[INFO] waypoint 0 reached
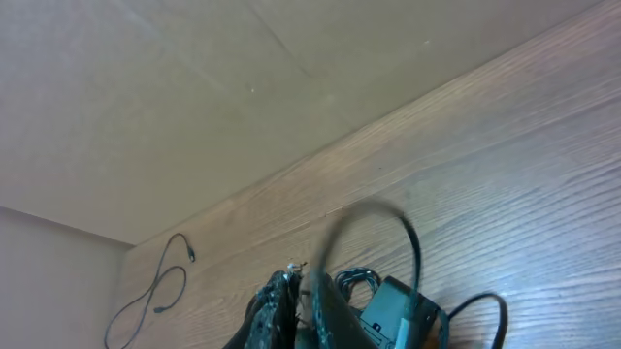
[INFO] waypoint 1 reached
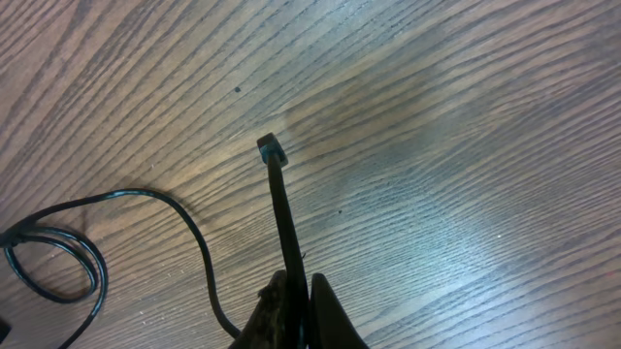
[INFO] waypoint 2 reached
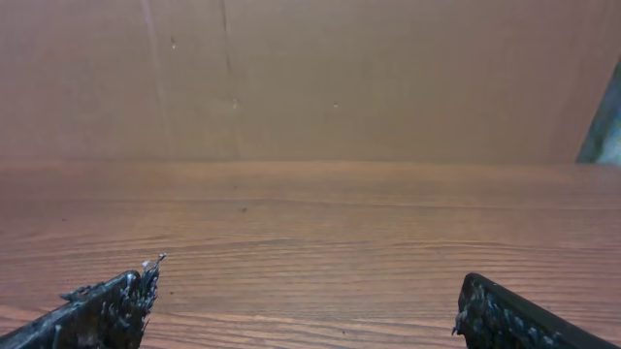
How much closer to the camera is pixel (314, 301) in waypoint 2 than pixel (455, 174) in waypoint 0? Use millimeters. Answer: 202 mm.
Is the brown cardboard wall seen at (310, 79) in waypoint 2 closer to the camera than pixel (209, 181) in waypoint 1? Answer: No.
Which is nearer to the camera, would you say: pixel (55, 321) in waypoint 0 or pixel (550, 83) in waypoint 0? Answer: Pixel (550, 83) in waypoint 0.
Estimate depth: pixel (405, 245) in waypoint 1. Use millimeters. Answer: 214 mm.
